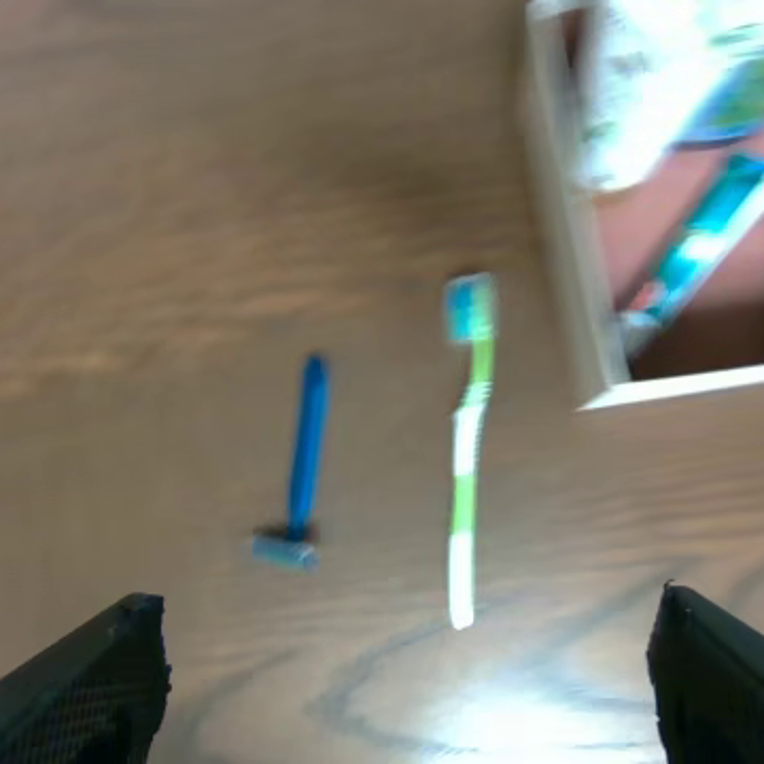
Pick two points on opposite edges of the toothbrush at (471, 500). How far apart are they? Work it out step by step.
Actual size ≈ 19.3 cm
Edges: (471, 276), (471, 624)
Apparent size = 624 − 276 = 348 px
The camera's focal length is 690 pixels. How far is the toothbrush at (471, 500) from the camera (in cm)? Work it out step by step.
Distance from the camera = focal length × actual size ÷ apparent size = 690 × 19.3 ÷ 348 = 38.3 cm
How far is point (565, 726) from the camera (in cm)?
36.0
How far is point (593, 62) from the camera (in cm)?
29.6
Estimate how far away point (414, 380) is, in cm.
39.6
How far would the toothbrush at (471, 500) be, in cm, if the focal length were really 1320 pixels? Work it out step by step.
Distance from the camera = focal length × actual size ÷ apparent size = 1320 × 19.3 ÷ 348 = 73.2 cm
